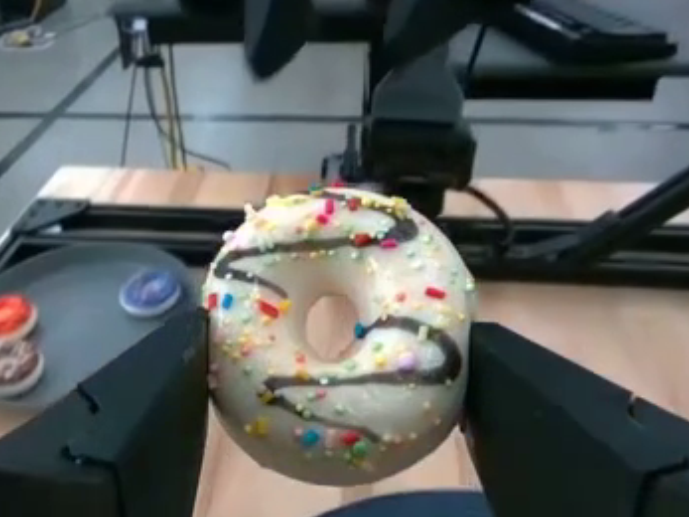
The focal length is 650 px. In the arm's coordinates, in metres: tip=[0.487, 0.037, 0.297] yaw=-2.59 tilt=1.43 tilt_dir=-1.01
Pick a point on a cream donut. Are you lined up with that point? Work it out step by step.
Cream donut: at (340, 420)
Spot straight below the gripper: (340, 341)
Offset right in the image ≈ -0.002 m
Offset up in the image ≈ -0.020 m
Image right, in the arm's axes = (cos(yaw), sin(yaw)) = (cos(-2.59), sin(-2.59)) = (-0.852, -0.524)
Image up, in the arm's axes = (-sin(yaw), cos(yaw)) = (0.524, -0.852)
Move = offset right × image right + offset up × image up = -0.002 × (-0.852, -0.524) + (-0.020) × (0.524, -0.852) = (-0.009, 0.018) m
Goal = tip + move = (0.487, 0.037) + (-0.009, 0.018) = (0.478, 0.055) m
Distance to move = √((-0.009)² + 0.018²) = 0.02012 m
Lined up (within 0.02 m)? 0.02012 ≥ 0.02, so no
